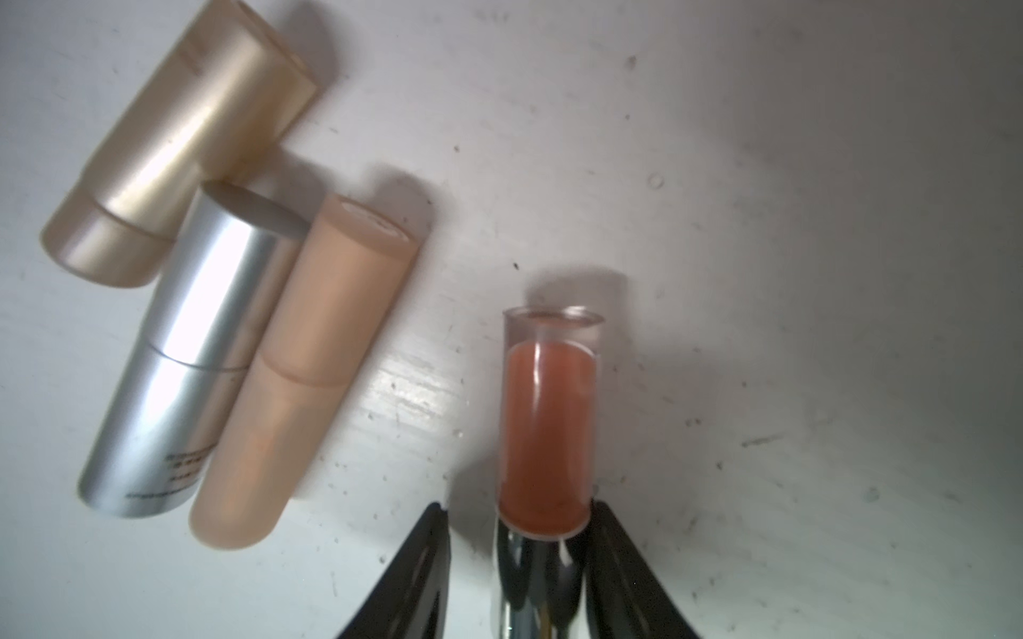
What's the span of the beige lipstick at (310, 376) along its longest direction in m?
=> 0.083 metres
